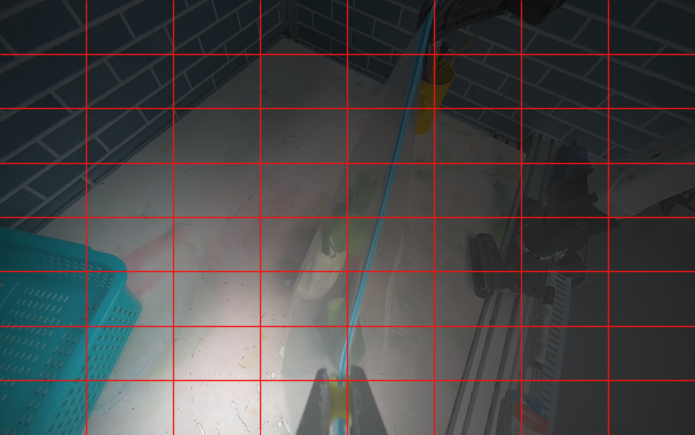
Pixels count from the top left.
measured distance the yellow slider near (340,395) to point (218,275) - 0.381 meters
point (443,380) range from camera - 0.368 meters
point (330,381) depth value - 0.083 meters
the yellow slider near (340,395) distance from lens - 0.081 meters
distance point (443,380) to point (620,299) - 0.377 meters
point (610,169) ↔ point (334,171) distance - 0.415 meters
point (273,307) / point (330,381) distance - 0.330 meters
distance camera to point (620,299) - 0.444 meters
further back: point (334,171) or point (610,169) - point (334,171)
